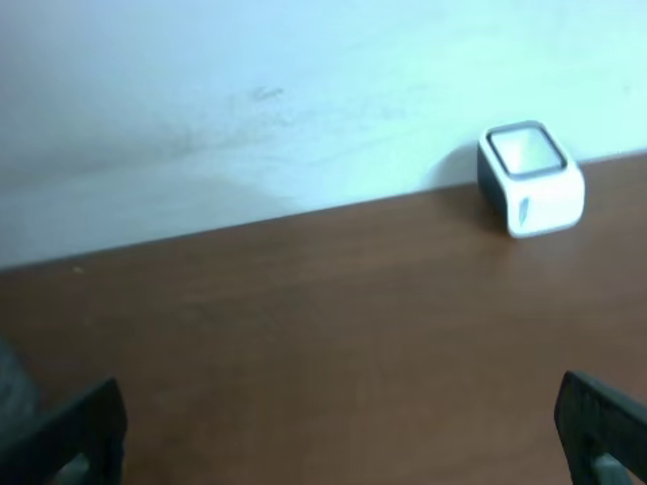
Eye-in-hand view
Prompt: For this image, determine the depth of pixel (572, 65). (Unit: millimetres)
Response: 526 millimetres

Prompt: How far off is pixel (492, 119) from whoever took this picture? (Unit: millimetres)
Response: 562 millimetres

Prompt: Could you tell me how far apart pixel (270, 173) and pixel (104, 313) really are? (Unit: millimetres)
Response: 267 millimetres

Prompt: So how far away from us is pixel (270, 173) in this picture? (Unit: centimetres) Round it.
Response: 59 centimetres

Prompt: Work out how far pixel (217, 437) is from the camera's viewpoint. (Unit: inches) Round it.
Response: 14 inches

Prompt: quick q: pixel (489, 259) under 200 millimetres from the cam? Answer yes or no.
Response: no

